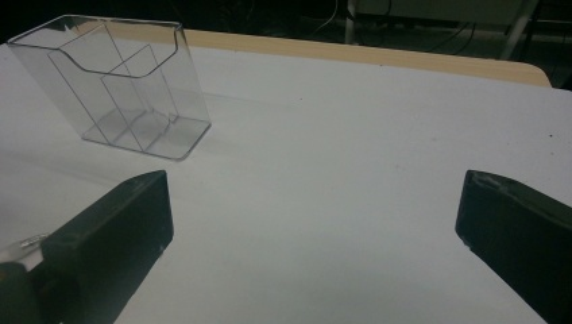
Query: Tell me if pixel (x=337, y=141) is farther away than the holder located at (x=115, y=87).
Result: Yes
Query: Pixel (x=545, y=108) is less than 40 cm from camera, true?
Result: Yes
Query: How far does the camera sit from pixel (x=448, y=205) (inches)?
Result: I'd say 8.4 in.
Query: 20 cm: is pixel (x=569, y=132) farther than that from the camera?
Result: Yes
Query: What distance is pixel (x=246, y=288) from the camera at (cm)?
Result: Somewhere near 18.2 cm.
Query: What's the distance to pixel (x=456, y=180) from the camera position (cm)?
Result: I'd say 22.8 cm.
